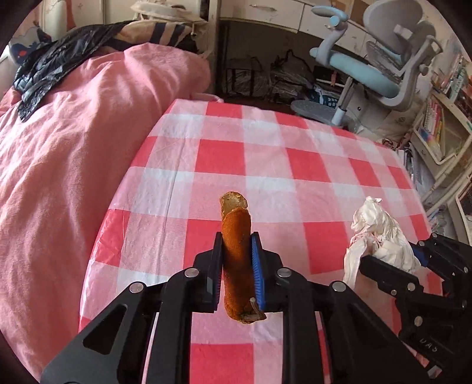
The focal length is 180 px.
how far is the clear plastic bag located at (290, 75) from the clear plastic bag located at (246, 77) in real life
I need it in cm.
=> Best guess: 33.9 centimetres.
